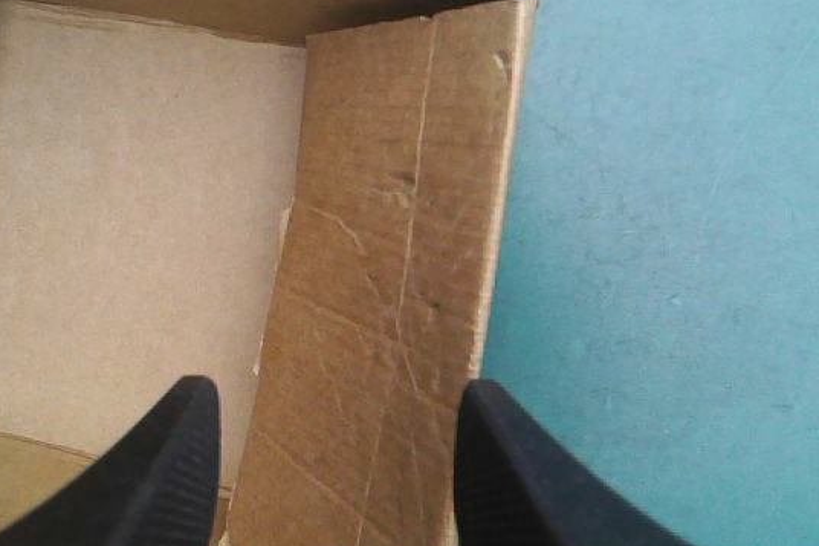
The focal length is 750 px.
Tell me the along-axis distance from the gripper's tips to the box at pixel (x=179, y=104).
The box at pixel (x=179, y=104): 191mm.

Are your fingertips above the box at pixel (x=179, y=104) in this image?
No.

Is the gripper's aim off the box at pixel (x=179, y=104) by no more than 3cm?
No

